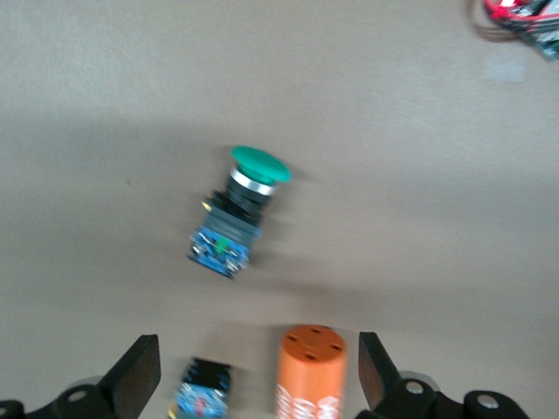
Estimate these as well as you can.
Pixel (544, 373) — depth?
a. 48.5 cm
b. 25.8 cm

b. 25.8 cm

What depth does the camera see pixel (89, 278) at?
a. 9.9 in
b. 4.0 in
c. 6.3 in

a. 9.9 in

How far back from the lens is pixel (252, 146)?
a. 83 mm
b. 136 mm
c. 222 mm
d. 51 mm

c. 222 mm

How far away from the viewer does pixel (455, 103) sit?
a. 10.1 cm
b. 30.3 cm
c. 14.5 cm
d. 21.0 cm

d. 21.0 cm

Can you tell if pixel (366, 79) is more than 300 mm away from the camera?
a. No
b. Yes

a. No

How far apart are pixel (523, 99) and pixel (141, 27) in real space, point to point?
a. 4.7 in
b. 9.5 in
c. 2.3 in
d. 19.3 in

b. 9.5 in

